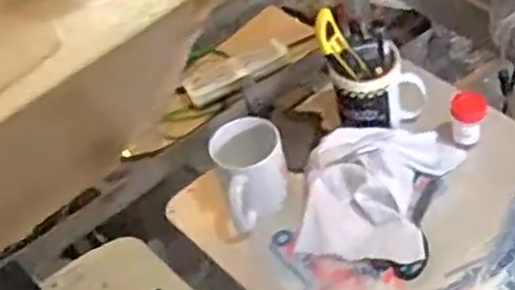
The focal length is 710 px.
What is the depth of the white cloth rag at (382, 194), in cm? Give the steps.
Opposite edges: (309, 157), (466, 157)
Actual size ≈ 18.6 cm
Size in pixels = 466 - 309 = 157 px
Depth = focal length · actual size / size in pixels = 710 · 18.6 / 157 = 84.1 cm
